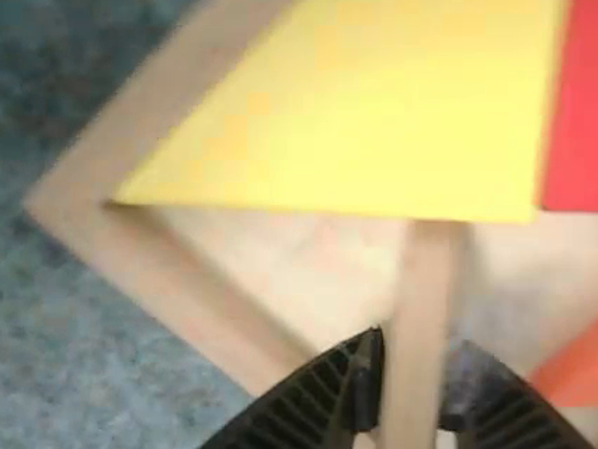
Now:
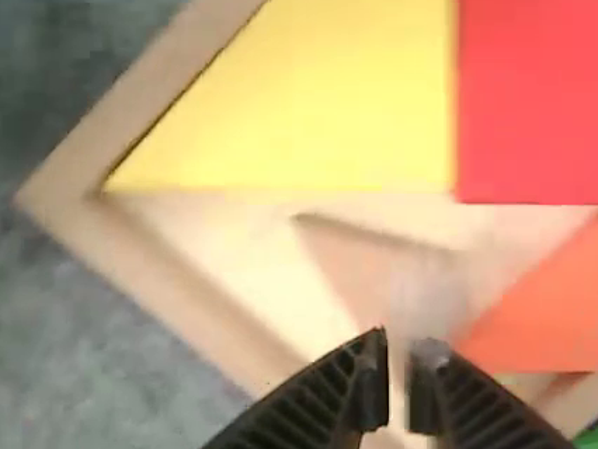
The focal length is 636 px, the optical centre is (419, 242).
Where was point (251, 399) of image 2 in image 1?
hidden
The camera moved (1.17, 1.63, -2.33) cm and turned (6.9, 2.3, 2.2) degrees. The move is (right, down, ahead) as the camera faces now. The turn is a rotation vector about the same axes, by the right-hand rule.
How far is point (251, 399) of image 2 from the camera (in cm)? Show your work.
Match in image 1: hidden, so can't triangulate
Depth by eye: about 14.8 cm
